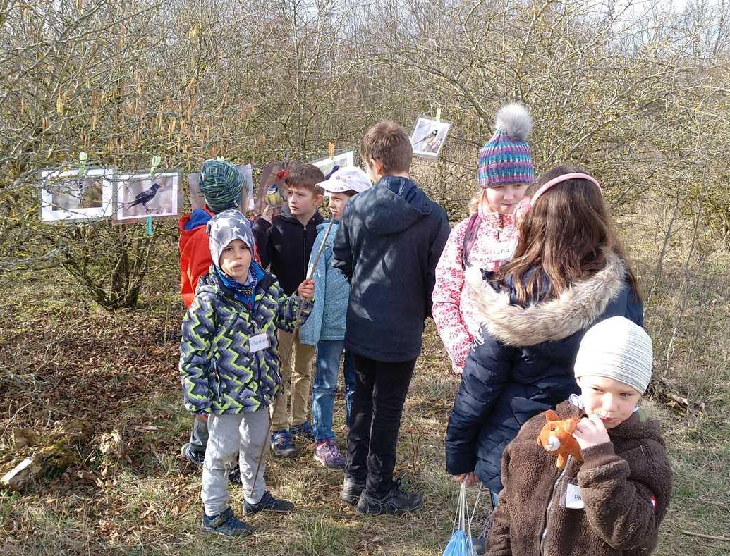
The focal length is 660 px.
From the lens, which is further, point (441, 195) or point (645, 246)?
point (645, 246)

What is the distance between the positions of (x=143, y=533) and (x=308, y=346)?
134 cm

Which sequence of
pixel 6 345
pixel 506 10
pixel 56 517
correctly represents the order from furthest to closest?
pixel 506 10, pixel 6 345, pixel 56 517

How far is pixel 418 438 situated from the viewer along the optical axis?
3681mm

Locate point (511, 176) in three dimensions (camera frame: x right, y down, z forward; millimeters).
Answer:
(559, -388, 2495)

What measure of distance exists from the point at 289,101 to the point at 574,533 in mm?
6285

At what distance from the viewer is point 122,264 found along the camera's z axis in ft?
20.0

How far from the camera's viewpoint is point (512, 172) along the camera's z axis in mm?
2489

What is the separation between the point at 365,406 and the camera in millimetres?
3269

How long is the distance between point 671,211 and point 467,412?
8251 mm

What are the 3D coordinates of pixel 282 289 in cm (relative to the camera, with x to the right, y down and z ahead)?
(-46, 6, 377)

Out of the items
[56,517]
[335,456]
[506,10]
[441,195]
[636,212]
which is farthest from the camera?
[636,212]

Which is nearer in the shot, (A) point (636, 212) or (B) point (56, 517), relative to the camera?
(B) point (56, 517)

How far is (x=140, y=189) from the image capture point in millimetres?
4008

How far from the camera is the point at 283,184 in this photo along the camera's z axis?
401 cm

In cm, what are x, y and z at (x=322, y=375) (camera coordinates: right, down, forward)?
(-24, 55, 373)

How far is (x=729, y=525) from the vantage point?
135 inches

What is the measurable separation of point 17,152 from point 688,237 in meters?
9.50

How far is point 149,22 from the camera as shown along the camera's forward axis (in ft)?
19.1

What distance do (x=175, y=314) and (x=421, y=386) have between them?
8.44 feet

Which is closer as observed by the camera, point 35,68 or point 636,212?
point 35,68

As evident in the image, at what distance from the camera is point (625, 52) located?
18.6 ft

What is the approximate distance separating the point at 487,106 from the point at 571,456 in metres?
4.84
